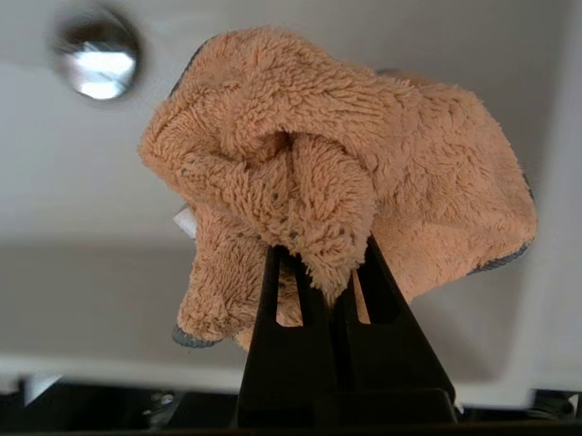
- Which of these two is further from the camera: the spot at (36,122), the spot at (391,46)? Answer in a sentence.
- The spot at (36,122), it's more distant.
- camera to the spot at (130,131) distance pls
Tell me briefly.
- Depth: 342 mm.
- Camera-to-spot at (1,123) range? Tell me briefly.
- 356 mm or so.
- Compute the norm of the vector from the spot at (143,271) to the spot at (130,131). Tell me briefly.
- ~123 mm
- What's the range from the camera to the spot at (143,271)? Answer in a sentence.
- Its depth is about 339 mm.
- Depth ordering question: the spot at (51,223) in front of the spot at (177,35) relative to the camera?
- no
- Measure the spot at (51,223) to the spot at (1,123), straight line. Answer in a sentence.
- It comes to 101 mm.
